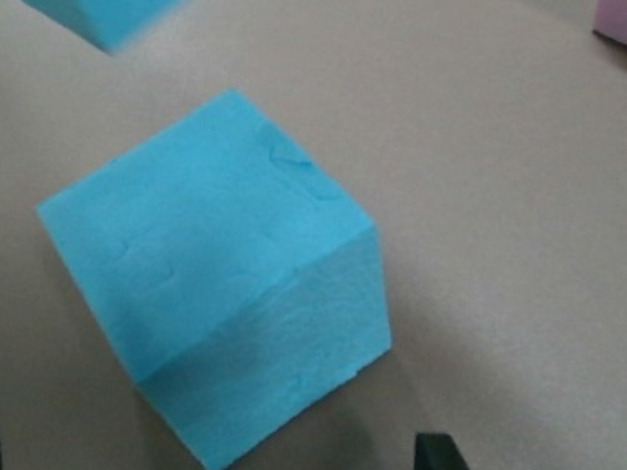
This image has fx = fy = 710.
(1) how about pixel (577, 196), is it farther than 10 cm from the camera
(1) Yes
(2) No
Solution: 1
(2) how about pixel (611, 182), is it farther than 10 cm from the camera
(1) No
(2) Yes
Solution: 2
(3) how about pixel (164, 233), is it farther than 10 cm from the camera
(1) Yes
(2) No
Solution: 1
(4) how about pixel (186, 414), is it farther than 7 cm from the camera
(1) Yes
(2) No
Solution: 1
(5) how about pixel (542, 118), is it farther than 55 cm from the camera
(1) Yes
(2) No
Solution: 2
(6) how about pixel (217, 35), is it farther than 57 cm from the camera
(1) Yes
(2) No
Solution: 2
